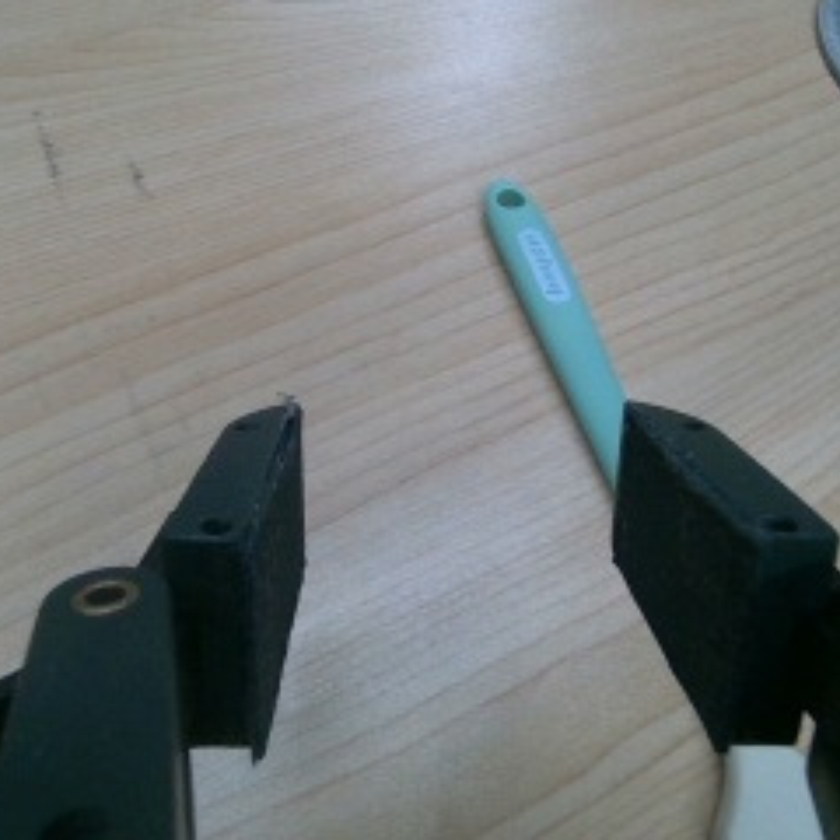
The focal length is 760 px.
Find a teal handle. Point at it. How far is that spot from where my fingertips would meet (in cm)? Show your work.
Where the fingertips would meet: pixel (447, 470), depth ≈ 11.4 cm
Teal handle: pixel (533, 257), depth ≈ 19.2 cm
Ahead = object depth - fingertip depth = 19.2 - 11.4 = 7.8 cm
Right of the fingertips ≈ 2.8 cm
Down from the fingertips ≈ -4.9 cm
Distance = sqrt(ahead^2 + right^2 + down^2) = sqrt(7.8^2 + 2.8^2 + (-4.9)^2) = 9.6 cm
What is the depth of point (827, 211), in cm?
21.4
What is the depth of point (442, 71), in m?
0.238
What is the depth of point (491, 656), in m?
0.151
